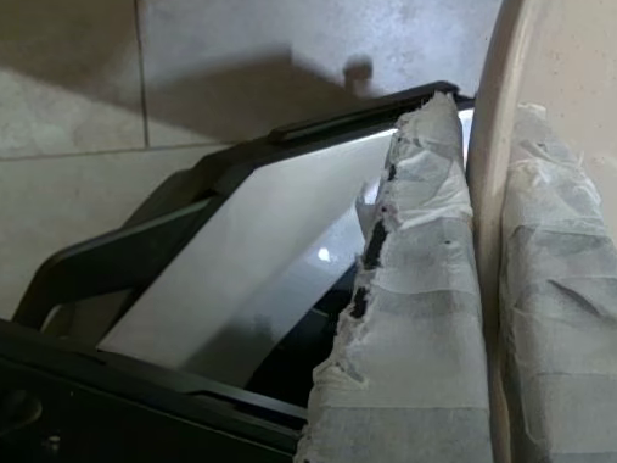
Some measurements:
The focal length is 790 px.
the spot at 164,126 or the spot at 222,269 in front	spot at 222,269
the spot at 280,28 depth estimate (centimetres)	69
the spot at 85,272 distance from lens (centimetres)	49
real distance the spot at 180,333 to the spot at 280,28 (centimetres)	31
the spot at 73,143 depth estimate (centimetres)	68
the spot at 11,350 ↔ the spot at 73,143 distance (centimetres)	44
